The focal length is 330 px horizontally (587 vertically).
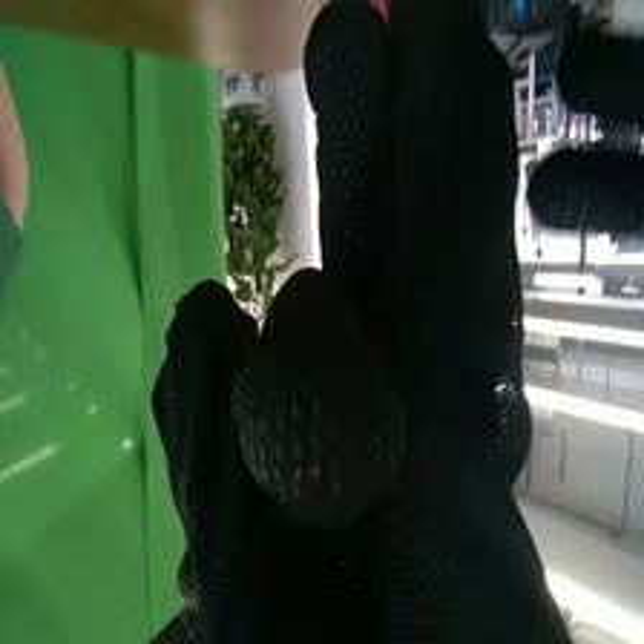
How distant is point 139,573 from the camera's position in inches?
46.94

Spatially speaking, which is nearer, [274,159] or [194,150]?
[194,150]

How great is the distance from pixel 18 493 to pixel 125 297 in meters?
0.43

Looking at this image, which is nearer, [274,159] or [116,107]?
[116,107]

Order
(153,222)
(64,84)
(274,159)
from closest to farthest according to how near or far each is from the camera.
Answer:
(64,84) < (153,222) < (274,159)

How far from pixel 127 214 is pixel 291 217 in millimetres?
1840

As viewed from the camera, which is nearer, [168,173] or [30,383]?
[30,383]

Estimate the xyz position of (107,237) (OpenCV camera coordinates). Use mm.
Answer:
(-717, -153, 1063)

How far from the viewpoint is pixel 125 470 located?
3.752 feet

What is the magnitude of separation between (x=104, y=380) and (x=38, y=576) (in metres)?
0.38

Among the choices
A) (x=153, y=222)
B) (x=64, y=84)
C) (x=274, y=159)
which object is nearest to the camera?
(x=64, y=84)

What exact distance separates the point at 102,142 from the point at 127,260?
0.22 meters

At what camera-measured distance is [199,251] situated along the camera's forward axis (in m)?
1.33

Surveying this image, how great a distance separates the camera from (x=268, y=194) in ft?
9.29

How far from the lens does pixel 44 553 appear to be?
40.42 inches

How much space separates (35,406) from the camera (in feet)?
3.20

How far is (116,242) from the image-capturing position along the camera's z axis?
1083 mm

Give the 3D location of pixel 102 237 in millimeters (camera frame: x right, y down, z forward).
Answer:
(-728, -152, 1052)

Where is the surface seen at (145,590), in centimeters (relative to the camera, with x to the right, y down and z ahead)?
(-67.5, 57.3, 120.8)

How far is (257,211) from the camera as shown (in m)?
2.76

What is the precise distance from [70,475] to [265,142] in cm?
218.0

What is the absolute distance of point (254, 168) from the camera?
2796 millimetres

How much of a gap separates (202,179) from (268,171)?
1.57 meters
